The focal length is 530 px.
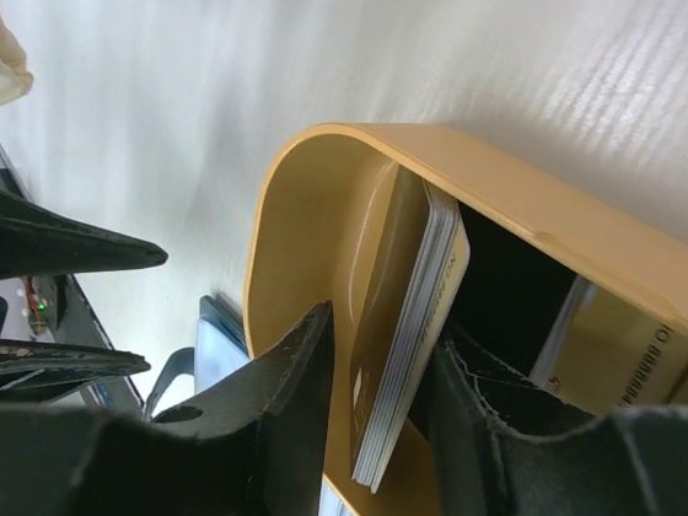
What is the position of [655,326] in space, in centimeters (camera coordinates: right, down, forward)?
(6.4, 1.4, 10.4)

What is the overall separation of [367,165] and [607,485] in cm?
12.9

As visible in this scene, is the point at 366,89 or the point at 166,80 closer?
the point at 366,89

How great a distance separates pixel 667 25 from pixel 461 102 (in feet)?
0.180

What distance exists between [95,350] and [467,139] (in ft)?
0.523

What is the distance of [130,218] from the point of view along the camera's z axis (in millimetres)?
355

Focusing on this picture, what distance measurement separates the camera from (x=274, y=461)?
0.231ft

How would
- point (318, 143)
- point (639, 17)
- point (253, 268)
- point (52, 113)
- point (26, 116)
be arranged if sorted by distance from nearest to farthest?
point (639, 17), point (318, 143), point (253, 268), point (52, 113), point (26, 116)

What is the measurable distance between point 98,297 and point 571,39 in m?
0.418

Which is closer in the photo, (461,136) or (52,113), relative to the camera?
(461,136)

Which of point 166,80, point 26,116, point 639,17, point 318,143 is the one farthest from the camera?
point 26,116

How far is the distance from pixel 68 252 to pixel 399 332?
6.58 inches

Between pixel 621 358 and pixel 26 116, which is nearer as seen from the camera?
pixel 621 358

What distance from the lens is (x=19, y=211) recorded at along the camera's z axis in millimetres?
215

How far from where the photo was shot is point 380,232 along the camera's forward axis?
0.540 ft

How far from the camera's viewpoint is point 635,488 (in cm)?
3.2

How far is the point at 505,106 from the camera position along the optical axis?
13.8 cm

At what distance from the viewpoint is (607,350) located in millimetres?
112

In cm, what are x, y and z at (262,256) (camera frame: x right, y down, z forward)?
(-2.4, -0.1, 16.4)

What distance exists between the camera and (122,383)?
43.3 cm

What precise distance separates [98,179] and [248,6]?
0.738ft

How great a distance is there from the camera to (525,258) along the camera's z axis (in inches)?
4.84

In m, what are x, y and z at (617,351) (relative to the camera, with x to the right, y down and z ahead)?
(0.059, 0.020, 0.111)
